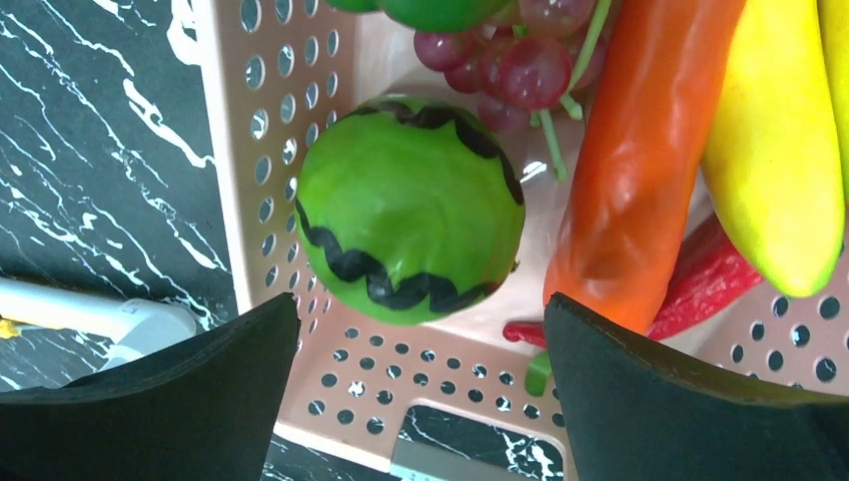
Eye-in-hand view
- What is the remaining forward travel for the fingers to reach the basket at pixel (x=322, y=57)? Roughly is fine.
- The basket at pixel (x=322, y=57): 0.06 m.
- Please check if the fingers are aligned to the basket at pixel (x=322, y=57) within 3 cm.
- No
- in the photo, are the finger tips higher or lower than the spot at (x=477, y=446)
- In the photo, the finger tips appear higher than the spot at (x=477, y=446).
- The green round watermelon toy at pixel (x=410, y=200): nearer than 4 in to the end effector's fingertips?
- Yes
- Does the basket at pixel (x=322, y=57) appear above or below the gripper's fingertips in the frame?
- In the frame, the basket at pixel (x=322, y=57) is above the gripper's fingertips.
